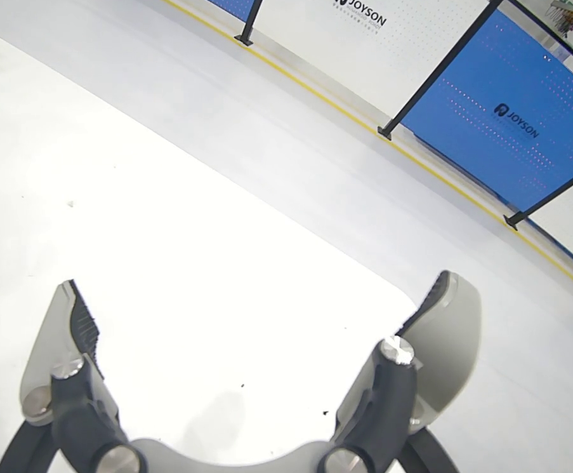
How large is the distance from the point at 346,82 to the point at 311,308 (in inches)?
104.10

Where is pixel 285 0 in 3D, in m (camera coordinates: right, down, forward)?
(-0.017, -1.745, 2.358)

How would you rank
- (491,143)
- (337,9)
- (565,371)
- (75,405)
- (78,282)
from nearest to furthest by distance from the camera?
(75,405)
(78,282)
(565,371)
(337,9)
(491,143)

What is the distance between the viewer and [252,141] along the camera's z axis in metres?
1.747

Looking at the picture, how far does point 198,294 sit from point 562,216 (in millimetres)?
3521

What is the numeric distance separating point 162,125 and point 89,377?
1.604m

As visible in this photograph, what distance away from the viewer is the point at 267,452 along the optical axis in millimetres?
252

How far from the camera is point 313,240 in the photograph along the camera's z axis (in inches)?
18.24

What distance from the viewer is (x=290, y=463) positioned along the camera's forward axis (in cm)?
5.9

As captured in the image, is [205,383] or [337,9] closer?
[205,383]

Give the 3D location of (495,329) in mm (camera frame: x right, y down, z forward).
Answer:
(1162, 518, 1782)

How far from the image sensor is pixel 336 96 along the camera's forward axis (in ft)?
8.928

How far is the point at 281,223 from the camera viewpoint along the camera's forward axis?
44.8cm

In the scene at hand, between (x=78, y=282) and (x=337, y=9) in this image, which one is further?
(x=337, y=9)

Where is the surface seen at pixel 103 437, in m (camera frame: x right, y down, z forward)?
(-0.042, 0.045, 0.060)

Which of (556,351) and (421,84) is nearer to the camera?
(556,351)

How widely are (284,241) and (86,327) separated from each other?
1.119 feet

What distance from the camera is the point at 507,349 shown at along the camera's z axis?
1.726 m

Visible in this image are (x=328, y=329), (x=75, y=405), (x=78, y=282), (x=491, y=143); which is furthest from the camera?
(x=491, y=143)

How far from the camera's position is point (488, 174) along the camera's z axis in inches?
109.98

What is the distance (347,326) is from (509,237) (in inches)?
115.81

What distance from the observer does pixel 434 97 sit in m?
2.536

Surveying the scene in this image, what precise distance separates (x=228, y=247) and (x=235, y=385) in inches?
6.34
